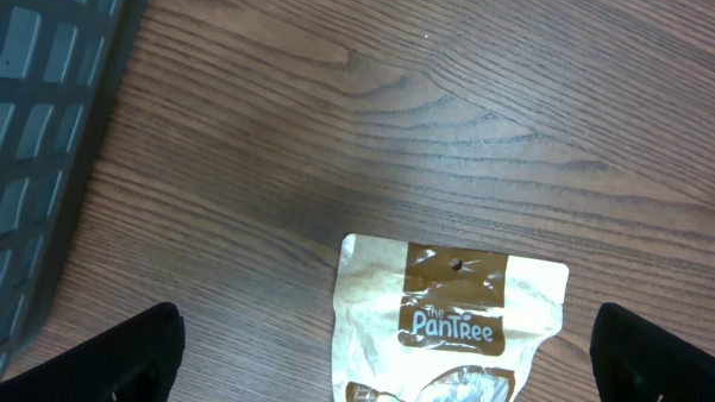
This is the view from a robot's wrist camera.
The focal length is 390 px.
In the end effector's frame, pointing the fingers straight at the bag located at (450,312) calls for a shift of 4.9 cm right and 12.3 cm down.
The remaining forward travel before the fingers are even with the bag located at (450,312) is 13.4 cm.
